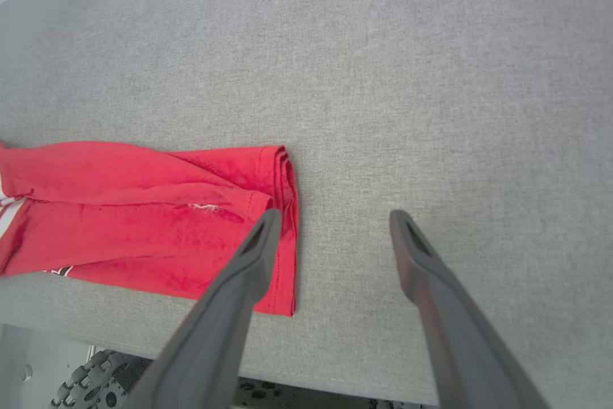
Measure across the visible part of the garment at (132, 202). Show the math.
Real size ~ 12.2 cm
Edge pixels: (129, 287), (134, 146)
Size in the image = sqrt((134 - 129)**2 + (287 - 146)**2) = 141 px
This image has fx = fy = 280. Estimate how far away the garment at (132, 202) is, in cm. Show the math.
Depth = focal length * real size / size in the image = 280 * 12.2 / 141 = 24.2 cm
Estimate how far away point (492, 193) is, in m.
0.18
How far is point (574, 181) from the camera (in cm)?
17.0
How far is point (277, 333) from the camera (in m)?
0.20
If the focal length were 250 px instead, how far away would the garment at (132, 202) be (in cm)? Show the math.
Depth = focal length * real size / size in the image = 250 * 12.2 / 141 = 21.6 cm
